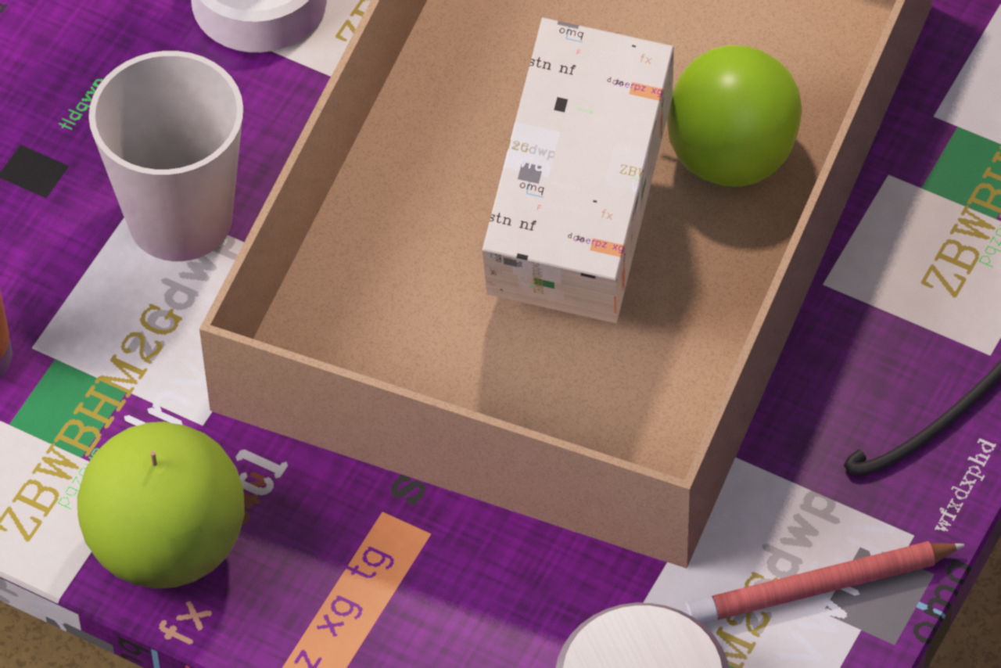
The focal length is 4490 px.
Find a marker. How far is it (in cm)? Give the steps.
Pixel: (819, 581)
Opposite edges: (688, 614), (963, 545)
Size in pixels = sqrt((963 - 688)^2 + (614 - 545)^2) = 284 px
Physical size ≈ 14.4 cm
Depth = focal length * physical size / size in pixels = 4490 * 14.4 / 284 = 227.7 cm
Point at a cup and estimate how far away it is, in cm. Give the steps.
Pixel: (170, 150)
Opposite edges: (144, 55), (216, 246)
Size in pixels = sqrt((216 - 144)^2 + (246 - 55)^2) = 204 px
Physical size ≈ 11.1 cm
Depth = focal length * physical size / size in pixels = 4490 * 11.1 / 204 = 244.3 cm
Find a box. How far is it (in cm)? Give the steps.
Pixel: (579, 170)
Opposite edges: (544, 307), (612, 32)
Size in pixels = sqrt((612 - 544)^2 + (307 - 32)^2) = 283 px
Physical size ≈ 14.4 cm
Depth = focal length * physical size / size in pixels = 4490 * 14.4 / 283 = 228.5 cm
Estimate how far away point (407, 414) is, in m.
2.220
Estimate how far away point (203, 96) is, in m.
2.319
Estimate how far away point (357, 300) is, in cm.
232.7
